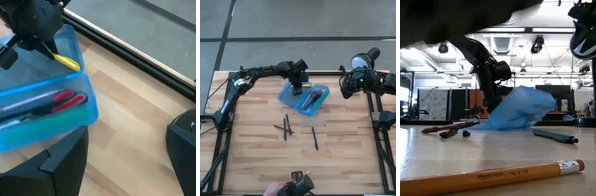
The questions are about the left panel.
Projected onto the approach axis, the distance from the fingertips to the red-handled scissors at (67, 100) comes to 24.7 centimeters.
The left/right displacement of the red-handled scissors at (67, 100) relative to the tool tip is 10.2 centimeters to the left.
